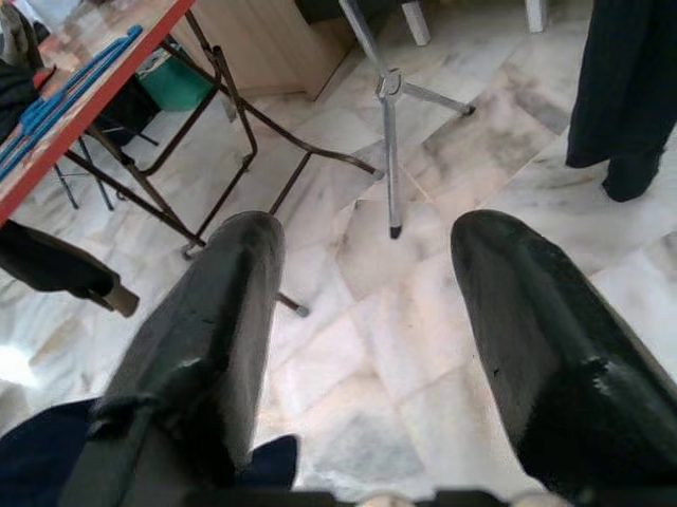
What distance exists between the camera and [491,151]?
3.485ft

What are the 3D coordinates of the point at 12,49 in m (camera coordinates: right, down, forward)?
(-0.645, -0.398, 0.836)

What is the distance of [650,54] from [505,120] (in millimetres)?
558

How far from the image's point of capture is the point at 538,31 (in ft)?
3.956

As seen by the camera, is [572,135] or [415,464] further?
[415,464]

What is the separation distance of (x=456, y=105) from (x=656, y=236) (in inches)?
21.84

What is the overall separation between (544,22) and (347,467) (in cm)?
126.7

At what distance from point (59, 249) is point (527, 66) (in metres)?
1.232

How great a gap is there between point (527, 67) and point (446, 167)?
14.89 inches

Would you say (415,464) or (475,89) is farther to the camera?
(475,89)

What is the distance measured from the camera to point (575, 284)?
6.4cm

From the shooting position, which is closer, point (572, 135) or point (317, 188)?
point (572, 135)

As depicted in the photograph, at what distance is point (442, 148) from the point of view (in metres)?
1.148

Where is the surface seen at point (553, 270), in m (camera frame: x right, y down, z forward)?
(0.034, 0.003, 0.066)

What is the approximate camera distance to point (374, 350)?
3.077 feet

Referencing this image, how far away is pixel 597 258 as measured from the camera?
81.5 centimetres

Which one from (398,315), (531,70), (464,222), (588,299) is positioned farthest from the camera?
(531,70)

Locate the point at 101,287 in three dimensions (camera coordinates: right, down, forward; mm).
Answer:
(-504, 81, 896)

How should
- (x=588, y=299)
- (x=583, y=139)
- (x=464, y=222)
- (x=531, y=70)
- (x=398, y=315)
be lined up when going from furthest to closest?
(x=531, y=70)
(x=398, y=315)
(x=583, y=139)
(x=464, y=222)
(x=588, y=299)

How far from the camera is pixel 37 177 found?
1.893ft

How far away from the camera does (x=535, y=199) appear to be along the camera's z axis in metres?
0.931

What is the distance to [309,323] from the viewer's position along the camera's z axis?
3.484 ft

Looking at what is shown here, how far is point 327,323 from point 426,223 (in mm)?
346
